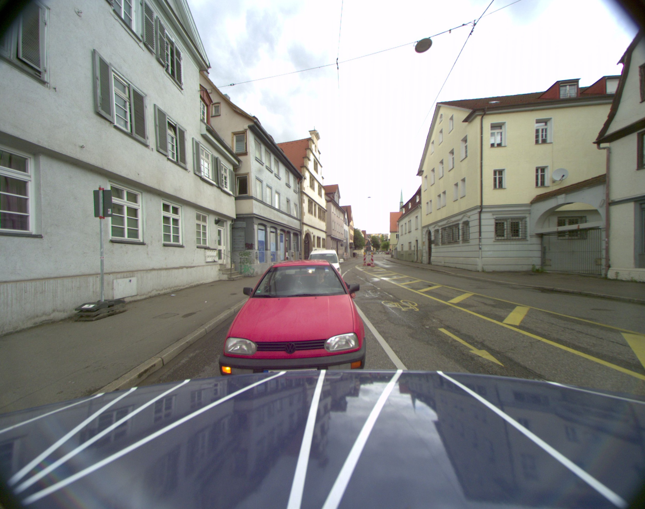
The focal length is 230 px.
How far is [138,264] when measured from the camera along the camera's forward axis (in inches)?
277

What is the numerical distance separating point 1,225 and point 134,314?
2.93 m

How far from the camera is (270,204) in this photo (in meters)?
17.1

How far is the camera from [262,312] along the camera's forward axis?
3.04 m

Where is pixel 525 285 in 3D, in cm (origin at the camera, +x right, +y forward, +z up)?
(952, 1069, -135)

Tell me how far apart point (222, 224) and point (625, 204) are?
19.3 m

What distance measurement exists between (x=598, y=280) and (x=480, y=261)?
17.3 ft

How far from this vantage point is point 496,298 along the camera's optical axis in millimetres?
7831

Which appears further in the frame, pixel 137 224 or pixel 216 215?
pixel 216 215

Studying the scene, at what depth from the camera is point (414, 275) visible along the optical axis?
15.7 metres

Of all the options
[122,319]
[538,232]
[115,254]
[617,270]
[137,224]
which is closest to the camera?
[122,319]

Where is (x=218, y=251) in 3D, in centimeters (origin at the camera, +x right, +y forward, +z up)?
(-579, 1245, 30)

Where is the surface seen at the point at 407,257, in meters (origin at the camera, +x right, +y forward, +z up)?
(13.08, 35.37, -0.09)

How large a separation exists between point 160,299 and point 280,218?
12.0m

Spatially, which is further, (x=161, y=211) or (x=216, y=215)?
(x=216, y=215)

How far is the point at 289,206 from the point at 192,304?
50.2 ft

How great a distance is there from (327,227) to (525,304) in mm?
31760

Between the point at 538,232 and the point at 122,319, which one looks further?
the point at 538,232

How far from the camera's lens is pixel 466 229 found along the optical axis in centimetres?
1731

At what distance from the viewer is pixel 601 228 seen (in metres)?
11.0

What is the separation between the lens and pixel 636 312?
6214mm

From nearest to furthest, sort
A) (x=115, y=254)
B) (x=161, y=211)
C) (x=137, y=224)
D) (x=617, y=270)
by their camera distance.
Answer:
(x=115, y=254), (x=137, y=224), (x=161, y=211), (x=617, y=270)

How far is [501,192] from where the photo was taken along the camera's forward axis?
15153 mm
